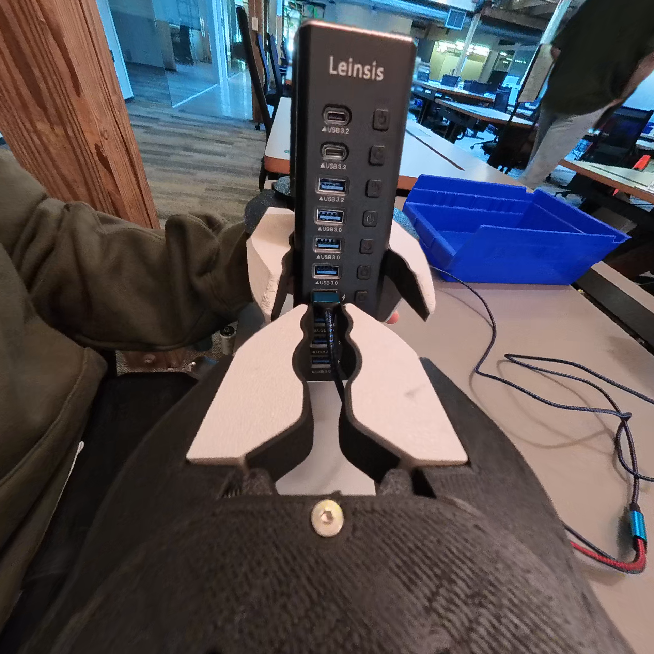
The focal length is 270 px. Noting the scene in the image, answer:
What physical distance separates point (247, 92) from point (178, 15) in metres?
1.186

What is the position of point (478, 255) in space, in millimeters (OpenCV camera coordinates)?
(228, -108, 412)

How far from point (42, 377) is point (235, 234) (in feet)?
0.576

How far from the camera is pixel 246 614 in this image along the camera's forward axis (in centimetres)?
4.0

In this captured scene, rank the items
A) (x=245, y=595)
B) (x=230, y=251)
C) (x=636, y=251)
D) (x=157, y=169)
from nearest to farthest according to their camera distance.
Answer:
1. (x=245, y=595)
2. (x=230, y=251)
3. (x=636, y=251)
4. (x=157, y=169)

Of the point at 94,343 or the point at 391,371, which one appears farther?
the point at 94,343

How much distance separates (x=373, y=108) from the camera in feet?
0.386

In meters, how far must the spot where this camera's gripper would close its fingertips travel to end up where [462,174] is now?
0.905

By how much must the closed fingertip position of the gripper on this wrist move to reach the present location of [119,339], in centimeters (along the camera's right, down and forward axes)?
(-20.4, 2.0, 12.5)

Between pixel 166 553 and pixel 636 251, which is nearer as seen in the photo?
pixel 166 553

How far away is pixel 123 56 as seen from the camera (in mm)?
3850

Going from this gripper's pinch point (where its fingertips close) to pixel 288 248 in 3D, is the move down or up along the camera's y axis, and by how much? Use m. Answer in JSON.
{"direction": "up", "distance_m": 0.034}

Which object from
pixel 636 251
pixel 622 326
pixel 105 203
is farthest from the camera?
pixel 636 251

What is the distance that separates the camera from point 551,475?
9.65 inches

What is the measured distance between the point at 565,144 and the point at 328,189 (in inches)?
97.67

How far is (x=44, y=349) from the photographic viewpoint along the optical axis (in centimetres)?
20.1

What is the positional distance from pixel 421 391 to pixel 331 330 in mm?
67

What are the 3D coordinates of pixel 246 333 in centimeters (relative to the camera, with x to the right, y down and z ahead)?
(-9.0, 0.7, 30.8)

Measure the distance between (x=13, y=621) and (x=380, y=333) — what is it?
260mm

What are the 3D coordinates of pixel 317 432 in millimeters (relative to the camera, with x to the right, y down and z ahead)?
(-8, 92, 240)

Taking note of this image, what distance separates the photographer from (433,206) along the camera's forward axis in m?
0.552

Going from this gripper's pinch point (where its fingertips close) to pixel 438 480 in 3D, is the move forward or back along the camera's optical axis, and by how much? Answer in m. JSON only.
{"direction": "back", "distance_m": 0.085}

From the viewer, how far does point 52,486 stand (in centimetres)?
18.9

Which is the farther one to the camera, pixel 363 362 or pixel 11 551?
pixel 11 551

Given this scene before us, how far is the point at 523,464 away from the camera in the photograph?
63 mm

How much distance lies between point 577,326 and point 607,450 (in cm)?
21.8

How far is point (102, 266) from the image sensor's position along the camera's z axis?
243mm
